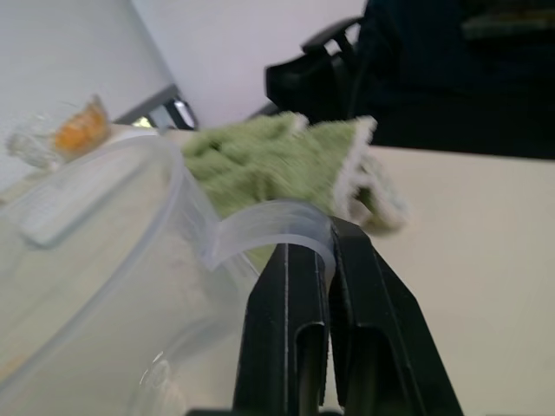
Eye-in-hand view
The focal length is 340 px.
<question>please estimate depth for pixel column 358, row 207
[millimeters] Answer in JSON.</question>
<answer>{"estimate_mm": 201}</answer>
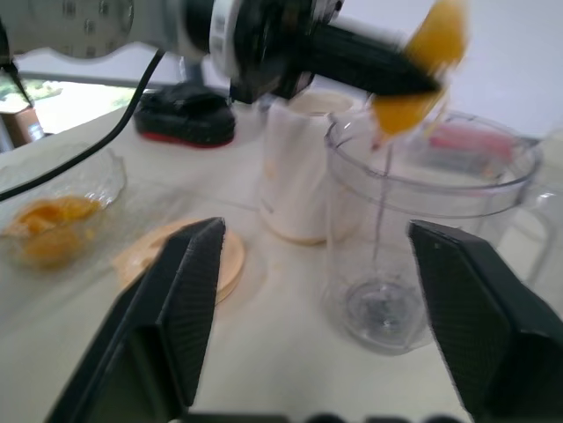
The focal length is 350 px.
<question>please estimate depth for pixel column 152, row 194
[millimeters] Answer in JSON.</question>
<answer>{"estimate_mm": 505}</answer>
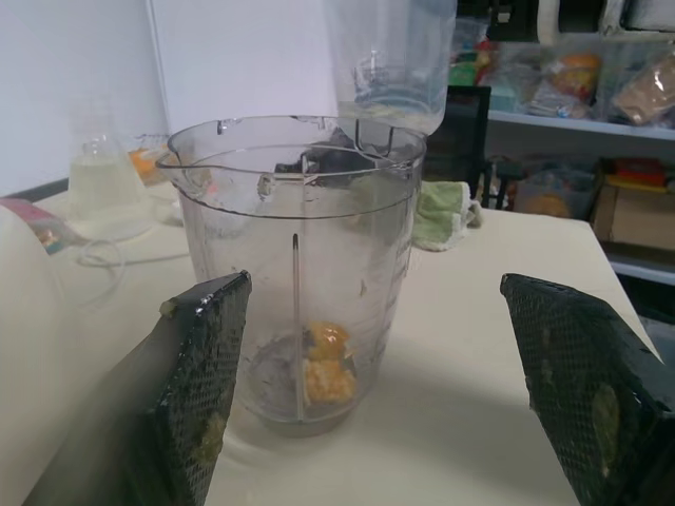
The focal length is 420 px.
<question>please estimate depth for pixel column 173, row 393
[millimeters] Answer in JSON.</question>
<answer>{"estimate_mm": 57}</answer>
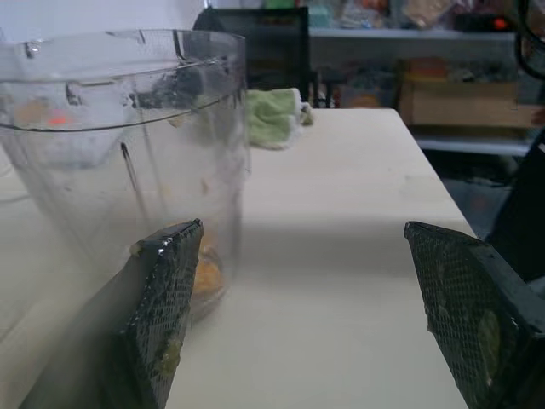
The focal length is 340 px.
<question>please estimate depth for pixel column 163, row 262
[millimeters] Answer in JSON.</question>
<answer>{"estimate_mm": 72}</answer>
